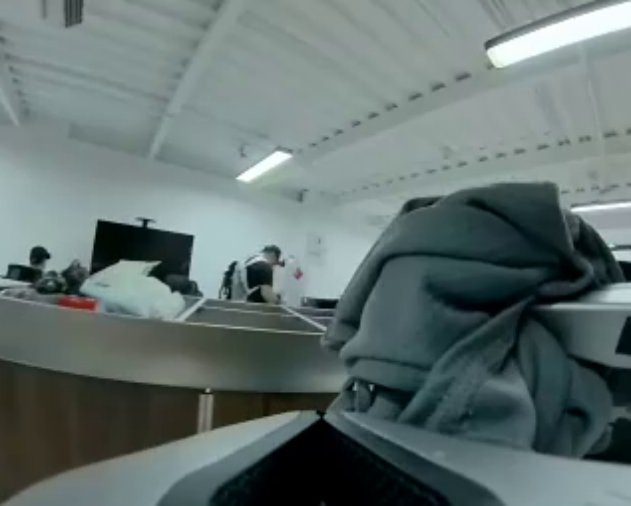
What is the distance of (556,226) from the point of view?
0.363 ft

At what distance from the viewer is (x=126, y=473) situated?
55mm

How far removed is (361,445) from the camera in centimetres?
7.7

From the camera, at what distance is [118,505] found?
0.145 ft

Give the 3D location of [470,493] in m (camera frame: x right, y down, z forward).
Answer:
(0.034, 0.053, 0.051)

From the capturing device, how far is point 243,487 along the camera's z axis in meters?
0.063

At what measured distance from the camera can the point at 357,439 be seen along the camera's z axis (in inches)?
3.14

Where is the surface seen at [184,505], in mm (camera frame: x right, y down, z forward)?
(-28, 52, 48)

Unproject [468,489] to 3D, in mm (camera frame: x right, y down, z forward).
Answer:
(35, 53, 52)

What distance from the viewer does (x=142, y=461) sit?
0.201 feet

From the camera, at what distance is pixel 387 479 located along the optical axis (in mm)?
67

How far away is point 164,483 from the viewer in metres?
0.054
